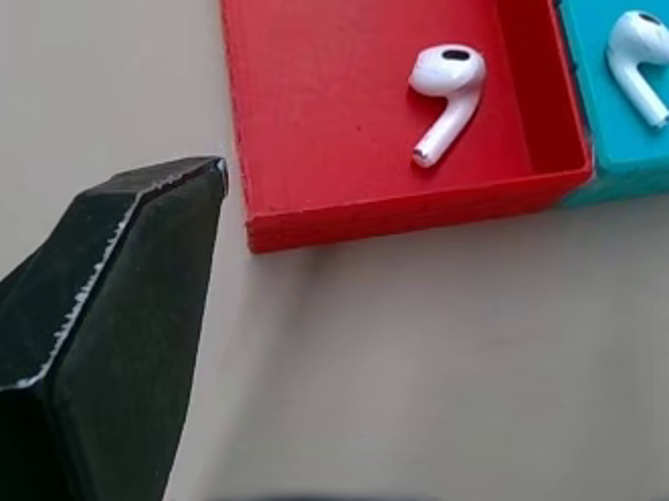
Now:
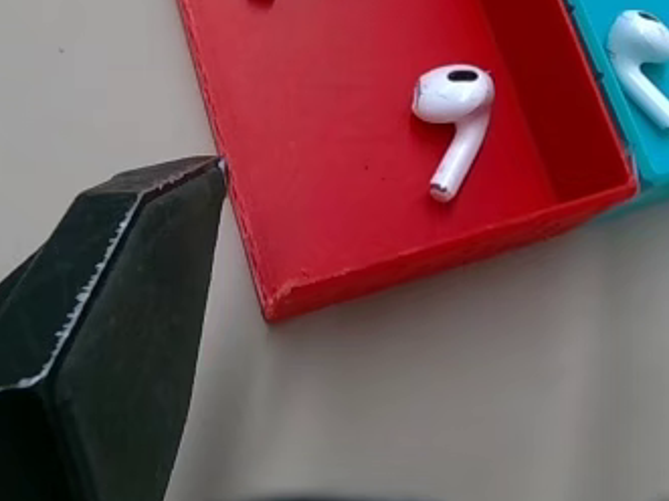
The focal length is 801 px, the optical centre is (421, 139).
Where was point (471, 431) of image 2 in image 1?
[418, 374]
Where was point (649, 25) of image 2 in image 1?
[649, 26]
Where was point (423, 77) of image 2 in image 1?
[422, 53]
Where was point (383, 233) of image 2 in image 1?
[364, 187]
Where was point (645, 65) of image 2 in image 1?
[643, 64]
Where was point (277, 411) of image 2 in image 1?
[248, 328]
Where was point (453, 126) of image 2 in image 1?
[445, 100]
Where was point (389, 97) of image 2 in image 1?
[391, 68]
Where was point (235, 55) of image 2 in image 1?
[258, 16]
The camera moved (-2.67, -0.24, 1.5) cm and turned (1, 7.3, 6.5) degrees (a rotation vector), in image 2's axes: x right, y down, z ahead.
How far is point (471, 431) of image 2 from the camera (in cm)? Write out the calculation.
Same point in image 1: (418, 374)
Lens distortion: small
With the camera's turn undone = (418, 374) rotated by (-1, -7.3, -6.5) degrees = (343, 395)
Disparity in x = 343 - 471 = -128 px
Pixels from centre = 343 - 421 = -78 px
Depth = (focal length * move right - pixels from centre * move ahead) / disparity = (801 * (-2.67) - (-78) * 1.5) / (-128) = (-2138.67 - (-117)) / (-128) = -2021.67 / (-128) = 15.8 cm
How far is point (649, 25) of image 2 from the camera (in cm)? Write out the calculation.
Same point in image 1: (649, 26)
Lens distortion: small
With the camera's turn undone = (649, 26) rotated by (-1, -7.3, -6.5) degrees = (529, 24)
Disparity in x = 529 - 649 = -120 px
Pixels from centre = 529 - 421 = 108 px
Depth = (focal length * move right - pixels from centre * move ahead) / disparity = (801 * (-2.67) - 108 * 1.5) / (-120) = (-2138.67 - 162) / (-120) = -2300.67 / (-120) = 19.2 cm
